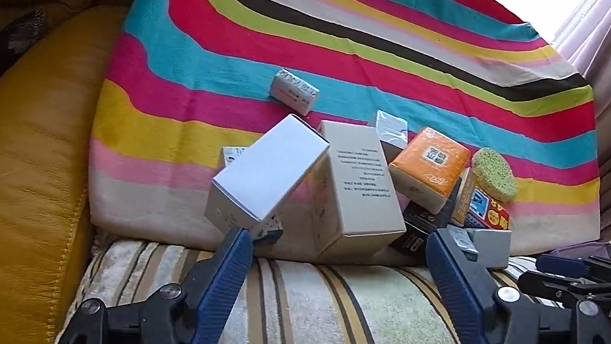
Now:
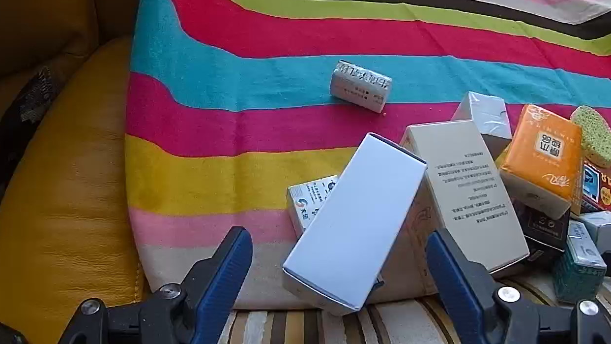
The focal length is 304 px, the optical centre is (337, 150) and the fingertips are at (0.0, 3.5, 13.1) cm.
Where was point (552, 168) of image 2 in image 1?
[433, 170]
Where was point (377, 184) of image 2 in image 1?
[289, 145]
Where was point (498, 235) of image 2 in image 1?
[378, 209]
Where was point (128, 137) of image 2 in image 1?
[106, 81]
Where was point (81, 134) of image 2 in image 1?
[58, 72]
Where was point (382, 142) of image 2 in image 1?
[297, 120]
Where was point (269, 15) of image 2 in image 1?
[233, 21]
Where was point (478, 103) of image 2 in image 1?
[384, 119]
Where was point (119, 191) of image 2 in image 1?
[83, 124]
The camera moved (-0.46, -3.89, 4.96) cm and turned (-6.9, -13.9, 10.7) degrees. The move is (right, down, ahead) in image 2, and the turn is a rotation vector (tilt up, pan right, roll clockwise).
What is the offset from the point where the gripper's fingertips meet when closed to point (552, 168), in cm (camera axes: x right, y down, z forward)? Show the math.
In image 1: (433, 170)
Lens distortion: large, but it mostly cancels out here
Without the rotation = (433, 170) rotated by (6.9, 13.9, -10.7) degrees = (522, 106)
Shift in y = 106 - 168 = -62 px
Pixels from centre = 106 - 150 = -44 px
Depth = (focal length * move down - pixels from centre * move ahead) / shift = (304 * (-3.89) - (-44) * 4.96) / (-62) = (-1182.56 - (-218.24)) / (-62) = -964.32 / (-62) = 15.6 cm
Right of the camera: about 13.5 cm
Down from the camera: about 1.1 cm
Offset = (right, down, depth) - fingertips = (13.5, 1.1, 15.6) - (0.0, 3.5, 13.1) = (13.5, -2.4, 2.5) cm
Would closing now pinch that exact spot? no
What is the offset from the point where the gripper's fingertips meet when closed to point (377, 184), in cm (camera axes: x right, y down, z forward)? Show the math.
In image 1: (289, 145)
Lens distortion: small
Without the rotation = (289, 145) rotated by (6.9, 13.9, -10.7) degrees = (359, 111)
Shift in y = 111 - 184 = -73 px
Pixels from centre = 111 - 150 = -39 px
Depth = (focal length * move down - pixels from centre * move ahead) / shift = (304 * (-3.89) - (-39) * 4.96) / (-73) = (-1182.56 - (-193.44)) / (-73) = -989.12 / (-73) = 13.5 cm
Right of the camera = (x - centre x) * depth / focal length = (377 - 337) * 13.5 / 304 = 1.8 cm
Down from the camera = (y - centre y) * depth / focal length = (184 - 150) * 13.5 / 304 = 1.5 cm
Offset = (right, down, depth) - fingertips = (1.8, 1.5, 13.5) - (0.0, 3.5, 13.1) = (1.8, -2.0, 0.4) cm
Would closing now pinch that exact spot? no
